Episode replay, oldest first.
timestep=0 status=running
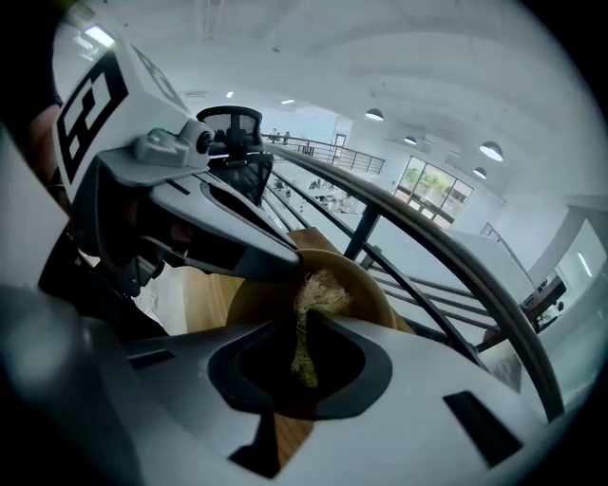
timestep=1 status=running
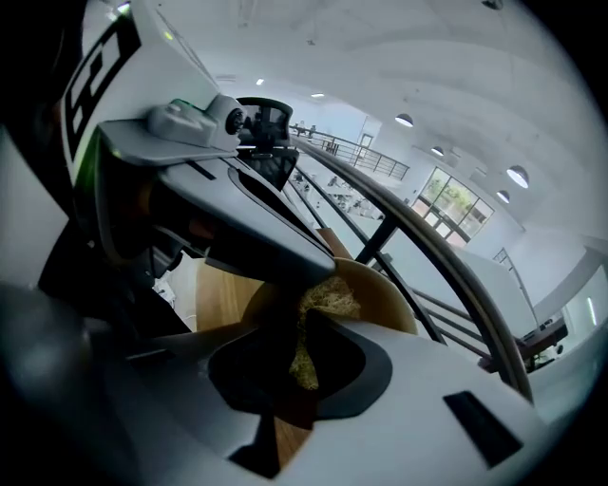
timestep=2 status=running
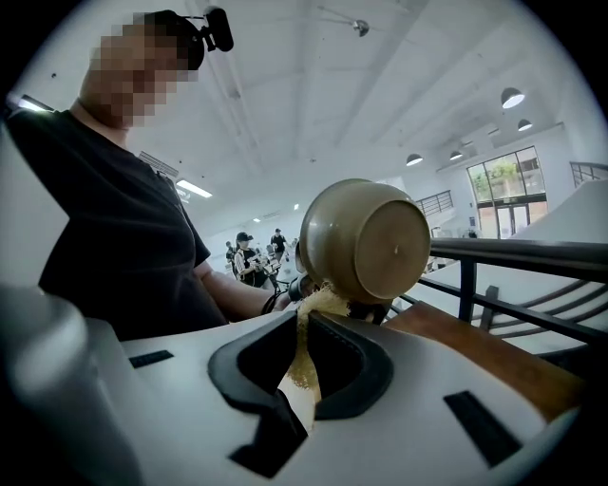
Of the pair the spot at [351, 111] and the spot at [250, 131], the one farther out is the spot at [351, 111].
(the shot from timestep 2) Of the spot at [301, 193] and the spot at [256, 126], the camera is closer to the spot at [256, 126].
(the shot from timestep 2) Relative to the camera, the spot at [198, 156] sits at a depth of 240.1 centimeters.
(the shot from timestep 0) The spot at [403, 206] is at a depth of 41.0 centimeters.
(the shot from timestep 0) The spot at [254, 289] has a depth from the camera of 12.4 centimeters.
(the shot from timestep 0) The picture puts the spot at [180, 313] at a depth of 30.4 centimeters.
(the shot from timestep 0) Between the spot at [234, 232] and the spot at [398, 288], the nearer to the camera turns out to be the spot at [234, 232].
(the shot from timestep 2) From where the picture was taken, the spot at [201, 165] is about 271.9 centimeters away.
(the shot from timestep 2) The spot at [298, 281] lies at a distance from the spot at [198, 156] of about 368.7 centimeters.
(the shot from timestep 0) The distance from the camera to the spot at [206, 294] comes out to 37.0 centimeters.
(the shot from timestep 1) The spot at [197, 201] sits 4.8 centimeters from the camera.
